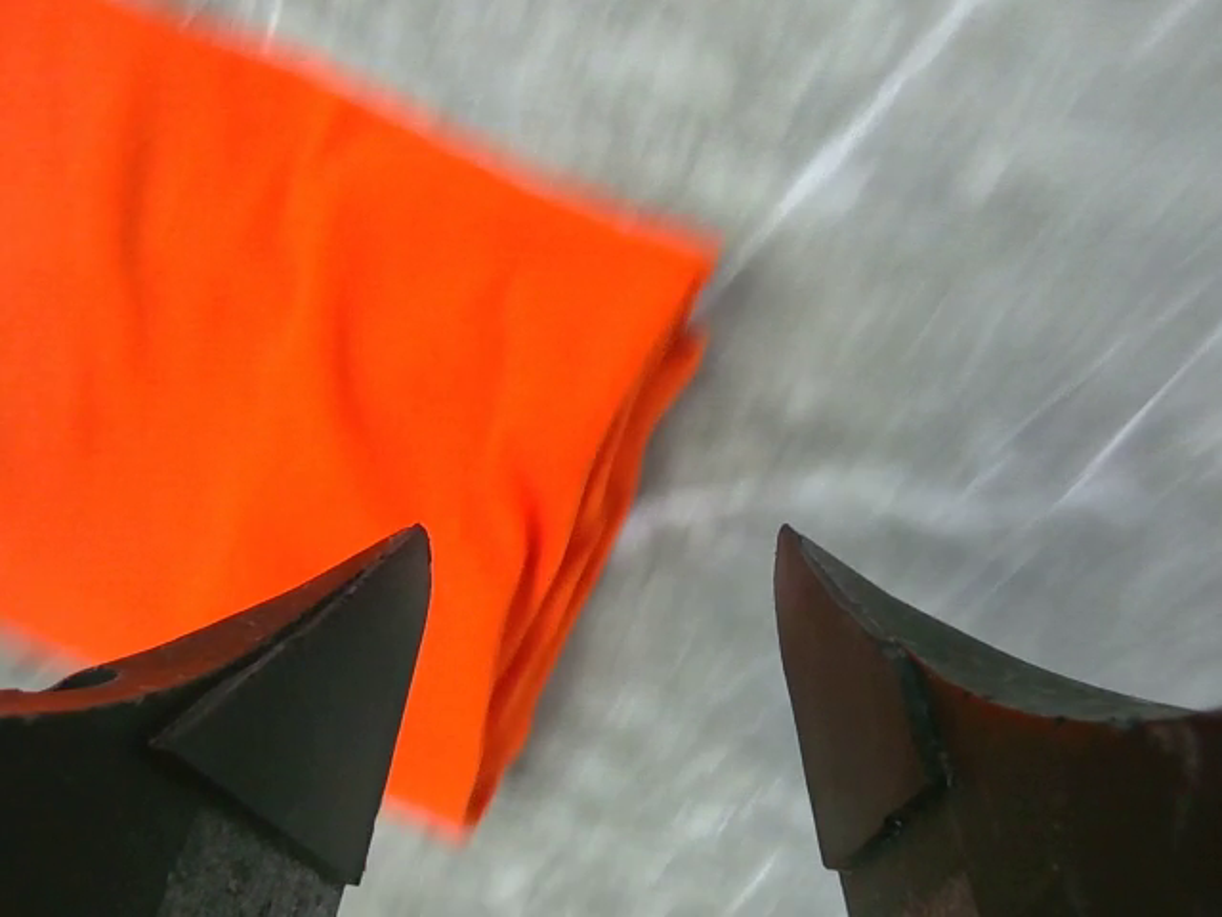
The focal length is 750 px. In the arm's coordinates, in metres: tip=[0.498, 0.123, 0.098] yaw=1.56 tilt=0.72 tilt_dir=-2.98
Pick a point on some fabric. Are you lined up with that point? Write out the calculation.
Fabric: pixel (302, 333)
Spot straight below the gripper: (650, 469)
Error right in the picture ≈ -0.104 m
Error up in the picture ≈ 0.041 m
Picture right, in the arm's axes = (cos(yaw), sin(yaw)) = (cos(1.56), sin(1.56)) = (0.011, 1.000)
Picture up, in the arm's axes = (-sin(yaw), cos(yaw)) = (-1.000, 0.011)
Move = error right · picture right + error up · picture up = -0.104 · (0.011, 1.000) + 0.041 · (-1.000, 0.011) = (-0.042, -0.104) m
Goal = tip + move = (0.498, 0.123) + (-0.042, -0.104) = (0.456, 0.019) m
Length of the move = √((-0.042)² + (-0.104)²) = 0.112 m
Lined up (within 0.02 m)? 0.112 ≥ 0.02, so no
